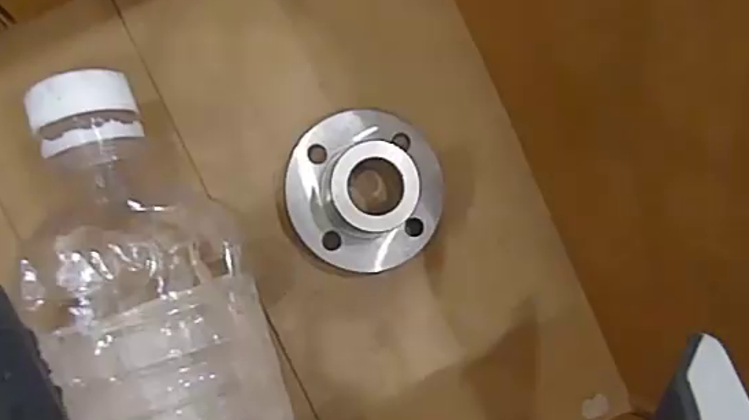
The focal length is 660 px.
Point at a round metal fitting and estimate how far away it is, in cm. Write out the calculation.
Pixel: (363, 190)
Endpoints: (363, 110), (363, 272)
Span in the image = 272 - 110 = 162 px
Physical span ~ 5.7 cm
Distance = focal length * physical span / span in the image = 660 * 5.7 / 162 = 23.2 cm
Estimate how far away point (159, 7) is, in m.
0.22
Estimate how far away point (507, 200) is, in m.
0.25
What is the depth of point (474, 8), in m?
0.23
